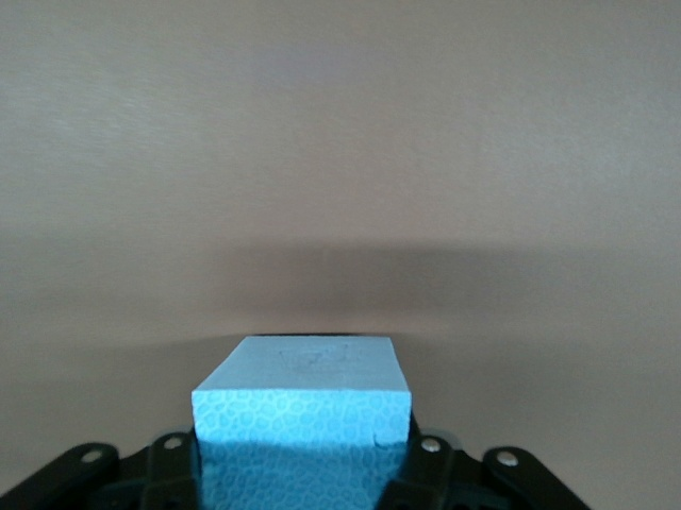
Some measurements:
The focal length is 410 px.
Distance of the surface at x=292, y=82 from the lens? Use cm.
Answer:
roughly 16.4 cm
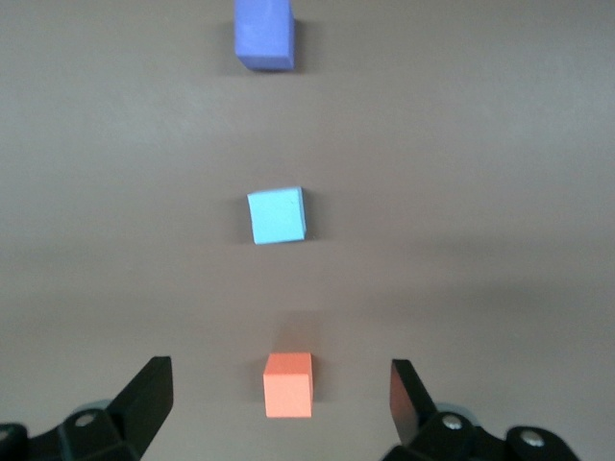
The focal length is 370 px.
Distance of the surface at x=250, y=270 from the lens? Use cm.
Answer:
roughly 52.0 cm
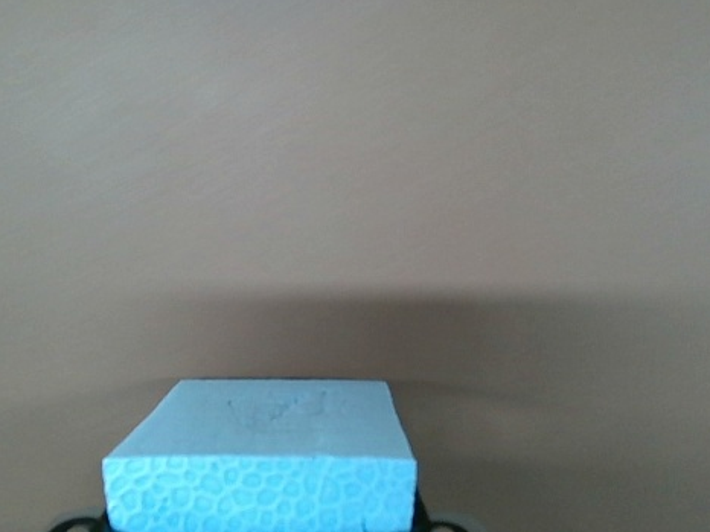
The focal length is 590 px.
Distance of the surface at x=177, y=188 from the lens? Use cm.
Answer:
roughly 17.0 cm
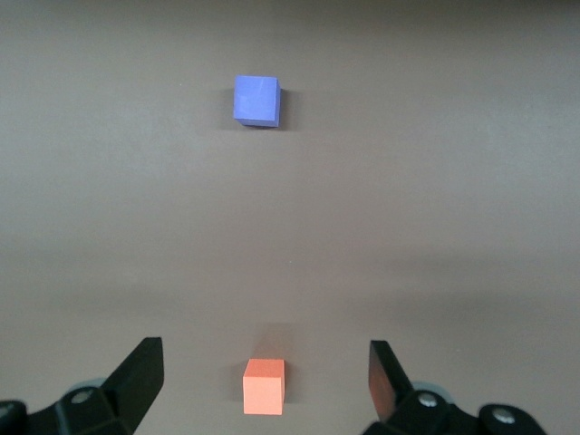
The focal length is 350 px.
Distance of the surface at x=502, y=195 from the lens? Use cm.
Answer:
roughly 54.8 cm
